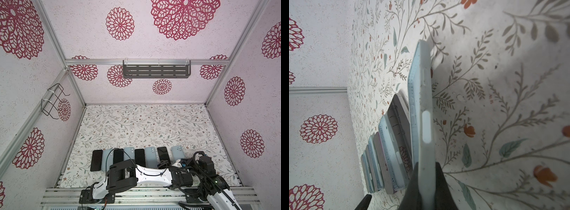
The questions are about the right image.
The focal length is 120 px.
[request] Check whether the distance from the camera to point (350,196) is below 400 millimetres. (Y/N)
[reply] N
[request] Check whether the distance from the camera to point (318,70) is below 1000 millimetres. (Y/N)
[reply] Y
[request] Check whether the distance from the camera to point (368,105) is below 900 millimetres. (Y/N)
[reply] Y
